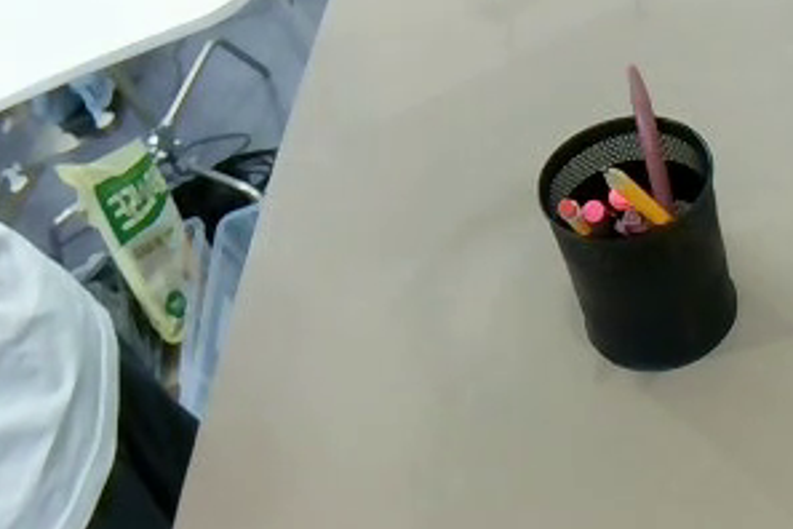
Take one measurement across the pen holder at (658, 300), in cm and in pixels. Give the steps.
Actual span ≈ 7.2 cm
Edge pixels: (570, 270), (715, 217)
Span in pixels = √((715 − 570)² + (270 − 217)²) = 154 px
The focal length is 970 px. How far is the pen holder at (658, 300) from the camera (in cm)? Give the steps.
Depth = focal length × actual span ÷ span in pixels = 970 × 7.2 ÷ 154 = 45.4 cm
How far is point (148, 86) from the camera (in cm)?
279.7
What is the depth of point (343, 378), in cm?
54.9
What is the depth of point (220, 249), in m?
1.952
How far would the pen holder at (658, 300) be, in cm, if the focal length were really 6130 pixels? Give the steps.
Depth = focal length × actual span ÷ span in pixels = 6130 × 7.2 ÷ 154 = 286.6 cm
